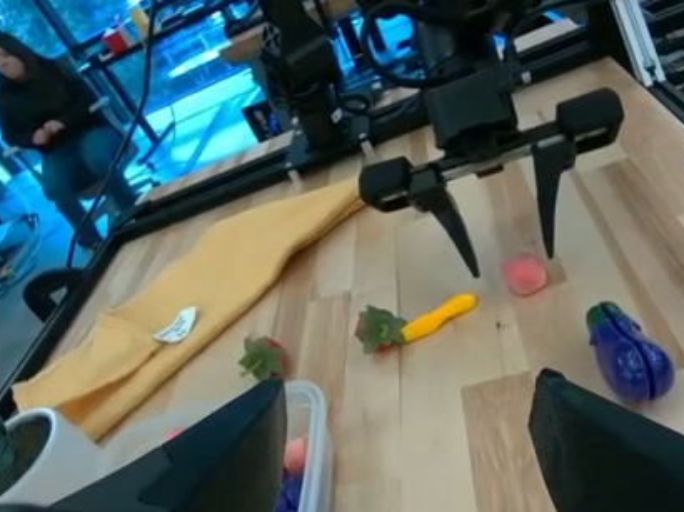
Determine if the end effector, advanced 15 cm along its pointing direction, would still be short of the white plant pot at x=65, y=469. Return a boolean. true
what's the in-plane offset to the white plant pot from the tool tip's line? left 22 cm, down 18 cm
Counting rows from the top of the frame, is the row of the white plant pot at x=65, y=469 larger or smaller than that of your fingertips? larger
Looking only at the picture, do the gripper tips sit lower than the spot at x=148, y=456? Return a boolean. false
